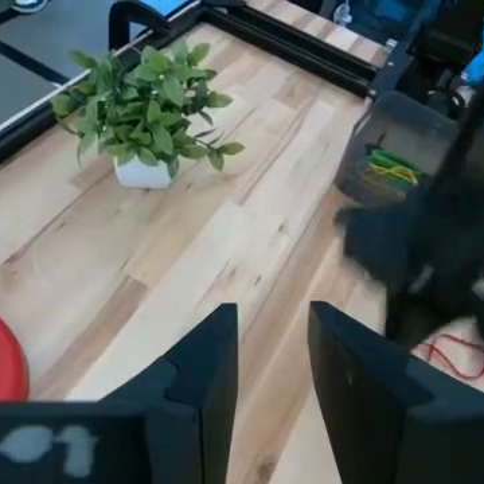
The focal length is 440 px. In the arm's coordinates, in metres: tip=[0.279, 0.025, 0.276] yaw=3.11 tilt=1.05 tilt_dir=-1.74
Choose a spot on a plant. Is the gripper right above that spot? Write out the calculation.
Plant: at (137, 105)
Spot straight below the gripper: below the picture
Gap right in the picture: about -0.068 m
Gap up in the picture: about 0.283 m
Picture right, in the arm's axes = (cos(yaw), sin(yaw)) = (cos(3.11), sin(3.11)) = (-1.000, 0.032)
Picture up, in the arm's axes = (-sin(yaw), cos(yaw)) = (-0.032, -1.000)
Move = gap right * picture right + gap up * picture up = -0.068 * (-1.000, 0.032) + 0.283 * (-0.032, -1.000) = (0.059, -0.285) m
Goal = tip + move = (0.279, 0.025) + (0.059, -0.285) = (0.338, -0.260) m
Distance to move = sqrt(0.059^2 + (-0.285)^2) = 0.291 m
Lined up (within 0.02 m)? 0.291 >= 0.02, so no
